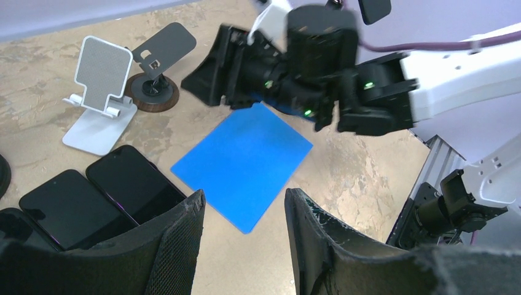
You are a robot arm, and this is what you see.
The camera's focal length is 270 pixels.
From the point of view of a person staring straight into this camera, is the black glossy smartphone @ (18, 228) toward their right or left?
Right

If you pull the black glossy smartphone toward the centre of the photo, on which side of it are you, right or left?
Right

